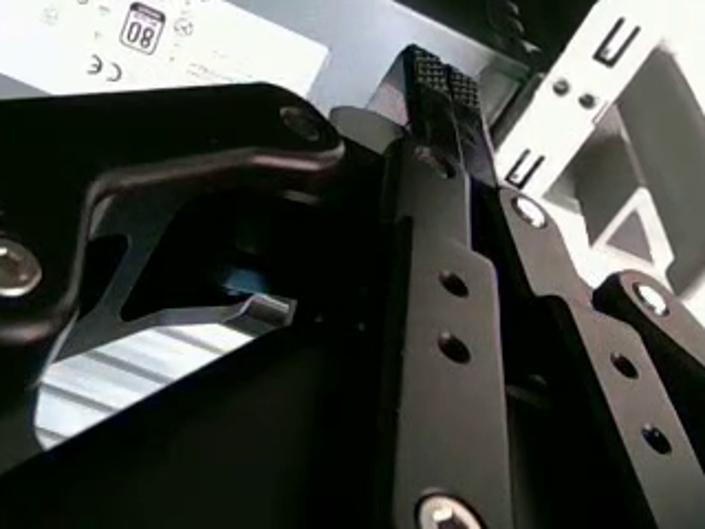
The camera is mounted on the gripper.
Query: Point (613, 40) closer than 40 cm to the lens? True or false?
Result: True
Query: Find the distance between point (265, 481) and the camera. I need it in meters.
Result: 0.073 m
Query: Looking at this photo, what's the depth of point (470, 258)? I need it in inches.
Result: 4.0 in
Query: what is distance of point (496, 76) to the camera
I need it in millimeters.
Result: 208 mm
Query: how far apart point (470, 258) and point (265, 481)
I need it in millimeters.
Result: 40 mm
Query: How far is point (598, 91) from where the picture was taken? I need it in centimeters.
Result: 19.2 cm
